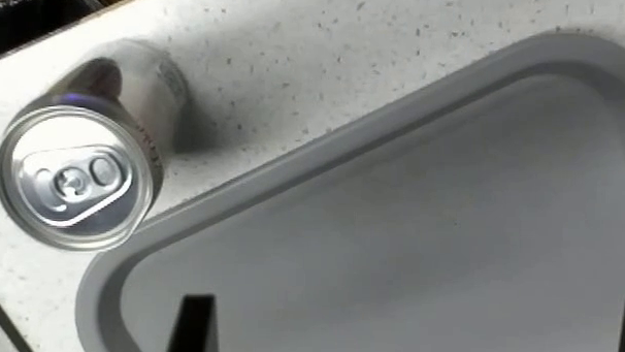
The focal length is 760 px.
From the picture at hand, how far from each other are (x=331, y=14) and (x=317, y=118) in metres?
0.047

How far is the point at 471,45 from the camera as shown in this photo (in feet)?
1.155

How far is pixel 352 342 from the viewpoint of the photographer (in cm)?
39.8

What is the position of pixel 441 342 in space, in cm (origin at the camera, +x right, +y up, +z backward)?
(6.9, -8.9, -40.1)

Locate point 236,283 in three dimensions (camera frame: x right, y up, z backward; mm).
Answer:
(-39, -55, -382)

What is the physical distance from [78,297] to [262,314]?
0.094 meters

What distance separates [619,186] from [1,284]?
311mm

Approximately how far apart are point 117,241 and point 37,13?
17.54 inches

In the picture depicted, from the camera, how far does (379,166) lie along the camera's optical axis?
36.5 centimetres

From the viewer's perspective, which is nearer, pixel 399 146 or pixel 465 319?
pixel 399 146

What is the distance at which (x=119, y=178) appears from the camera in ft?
0.832

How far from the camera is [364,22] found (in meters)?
0.345

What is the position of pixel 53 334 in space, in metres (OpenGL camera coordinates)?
(-0.137, -0.084, -0.386)

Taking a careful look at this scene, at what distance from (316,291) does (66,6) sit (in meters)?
0.389

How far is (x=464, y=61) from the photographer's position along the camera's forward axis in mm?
355

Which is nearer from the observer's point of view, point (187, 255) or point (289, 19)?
point (289, 19)

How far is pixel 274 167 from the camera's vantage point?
0.360m

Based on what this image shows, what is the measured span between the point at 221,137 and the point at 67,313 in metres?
0.125

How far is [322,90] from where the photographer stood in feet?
1.161

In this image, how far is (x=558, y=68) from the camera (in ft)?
1.168
